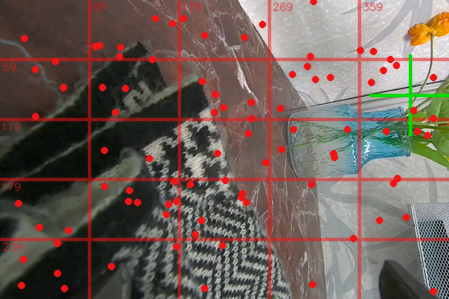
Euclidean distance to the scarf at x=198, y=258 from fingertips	7.6 cm
